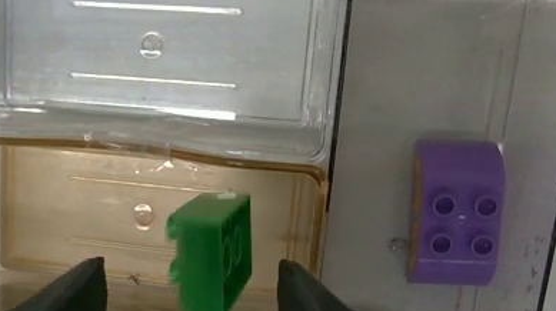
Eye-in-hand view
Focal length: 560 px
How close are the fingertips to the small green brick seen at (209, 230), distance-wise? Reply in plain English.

Distance from the fingertips to the small green brick seen at (209, 230): 2.6 cm.

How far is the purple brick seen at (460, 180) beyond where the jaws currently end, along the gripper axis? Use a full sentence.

Along where the gripper points, the separation between its tips and the purple brick seen at (460, 180) is 7.0 cm.

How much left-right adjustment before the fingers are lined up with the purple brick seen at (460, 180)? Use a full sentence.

To line the gripper up with the purple brick seen at (460, 180), it needs to move 10.5 cm right.

